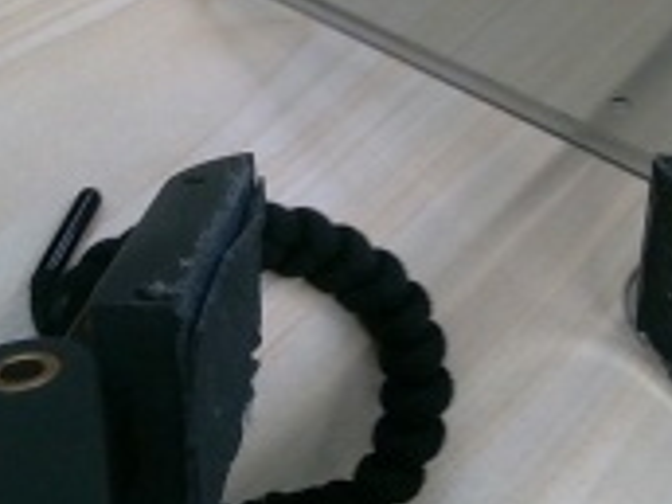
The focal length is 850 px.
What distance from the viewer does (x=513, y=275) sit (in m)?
0.164

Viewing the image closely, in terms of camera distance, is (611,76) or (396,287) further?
(611,76)

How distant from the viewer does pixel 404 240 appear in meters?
0.163

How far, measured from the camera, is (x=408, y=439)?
13.7 cm

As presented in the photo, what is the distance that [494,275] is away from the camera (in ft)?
0.536

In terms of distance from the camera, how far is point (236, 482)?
0.452ft

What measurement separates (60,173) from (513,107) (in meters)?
0.094

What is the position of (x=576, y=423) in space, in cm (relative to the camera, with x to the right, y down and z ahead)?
(4.3, 3.0, 15.3)

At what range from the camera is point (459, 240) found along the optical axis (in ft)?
0.542

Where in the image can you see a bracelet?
(365, 377)

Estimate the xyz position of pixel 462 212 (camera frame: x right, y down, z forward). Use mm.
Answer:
(25, -8, 169)

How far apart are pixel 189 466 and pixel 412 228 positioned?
0.330ft

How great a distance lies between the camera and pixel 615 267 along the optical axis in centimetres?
16.9

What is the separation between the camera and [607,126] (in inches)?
7.31

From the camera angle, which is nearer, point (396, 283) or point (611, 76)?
point (396, 283)

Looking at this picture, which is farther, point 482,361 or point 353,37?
point 353,37

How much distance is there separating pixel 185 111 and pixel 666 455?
11.0 centimetres

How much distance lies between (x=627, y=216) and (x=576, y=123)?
0.079ft
